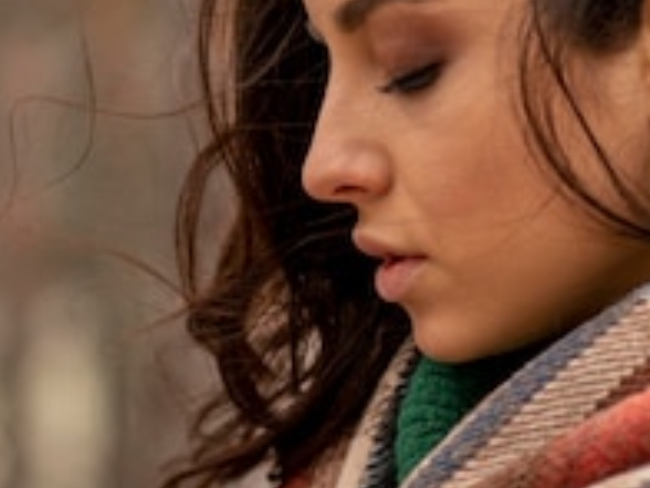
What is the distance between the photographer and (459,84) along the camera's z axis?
5.41 ft

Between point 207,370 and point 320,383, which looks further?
point 207,370

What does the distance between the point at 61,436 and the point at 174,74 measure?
25.5 m

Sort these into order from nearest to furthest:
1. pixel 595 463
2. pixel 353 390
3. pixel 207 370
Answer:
pixel 595 463, pixel 353 390, pixel 207 370

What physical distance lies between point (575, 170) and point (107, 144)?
34.0 ft

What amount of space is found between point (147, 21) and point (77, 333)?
20.2ft

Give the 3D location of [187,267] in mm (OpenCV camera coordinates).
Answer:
(-109, 18, 2101)

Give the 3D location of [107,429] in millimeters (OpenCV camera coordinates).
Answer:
(-1378, 1180, 16855)

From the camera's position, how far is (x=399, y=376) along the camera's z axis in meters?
1.91

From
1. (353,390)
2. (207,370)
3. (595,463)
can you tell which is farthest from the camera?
(207,370)

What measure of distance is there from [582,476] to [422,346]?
19 cm

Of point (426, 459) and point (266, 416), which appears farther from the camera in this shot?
point (266, 416)

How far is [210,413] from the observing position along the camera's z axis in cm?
215

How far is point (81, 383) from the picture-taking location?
27.4 meters

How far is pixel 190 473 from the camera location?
6.92 ft

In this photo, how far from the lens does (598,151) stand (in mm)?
1640

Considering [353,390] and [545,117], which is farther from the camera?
[353,390]

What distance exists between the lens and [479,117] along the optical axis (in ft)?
5.38

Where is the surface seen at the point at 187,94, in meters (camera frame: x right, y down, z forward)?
(-0.16, -0.17, 3.07)

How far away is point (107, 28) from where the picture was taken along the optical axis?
14.2 meters

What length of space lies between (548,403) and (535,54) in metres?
0.21

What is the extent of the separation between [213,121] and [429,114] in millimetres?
401

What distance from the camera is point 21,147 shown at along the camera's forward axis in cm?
229
